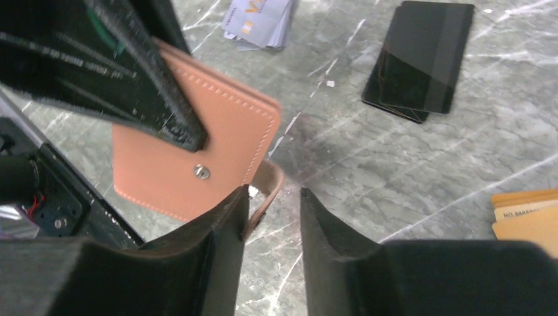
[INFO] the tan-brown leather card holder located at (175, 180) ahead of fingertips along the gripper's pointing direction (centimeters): 0.7
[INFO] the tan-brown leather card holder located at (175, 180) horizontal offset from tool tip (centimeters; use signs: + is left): +5.3
